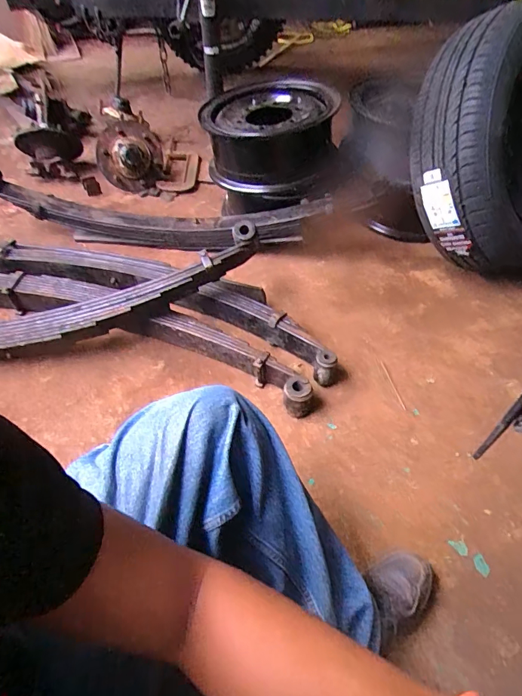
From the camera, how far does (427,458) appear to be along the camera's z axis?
88.9 centimetres

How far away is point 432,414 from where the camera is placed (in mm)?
964

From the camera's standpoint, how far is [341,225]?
4.114 ft

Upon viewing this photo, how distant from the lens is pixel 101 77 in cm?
229.6

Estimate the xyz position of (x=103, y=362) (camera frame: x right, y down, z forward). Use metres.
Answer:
(-0.403, 0.037, 1.057)

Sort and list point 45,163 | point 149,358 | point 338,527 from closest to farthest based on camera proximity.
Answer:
point 338,527 → point 149,358 → point 45,163

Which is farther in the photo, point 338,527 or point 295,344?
point 295,344

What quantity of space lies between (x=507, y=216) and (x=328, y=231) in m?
0.467

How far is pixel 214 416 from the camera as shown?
1.616 feet

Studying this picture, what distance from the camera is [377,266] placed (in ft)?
4.136

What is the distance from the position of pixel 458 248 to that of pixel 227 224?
25.67 inches

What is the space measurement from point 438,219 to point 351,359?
40.9 centimetres

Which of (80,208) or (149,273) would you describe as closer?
(149,273)

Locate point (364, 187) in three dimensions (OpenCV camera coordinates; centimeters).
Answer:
(30.1, -46.8, 120.1)

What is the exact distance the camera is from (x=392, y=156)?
4.362ft

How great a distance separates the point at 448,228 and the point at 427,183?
0.125m

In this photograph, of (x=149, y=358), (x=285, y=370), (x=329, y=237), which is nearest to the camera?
(x=285, y=370)

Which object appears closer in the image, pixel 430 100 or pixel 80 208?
pixel 430 100

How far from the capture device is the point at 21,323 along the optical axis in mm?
1004

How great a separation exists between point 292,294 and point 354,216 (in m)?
0.310

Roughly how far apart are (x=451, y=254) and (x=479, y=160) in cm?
27.8

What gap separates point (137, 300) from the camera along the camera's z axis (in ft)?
3.221

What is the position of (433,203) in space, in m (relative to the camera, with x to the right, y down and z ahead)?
(0.419, -0.349, 1.000)
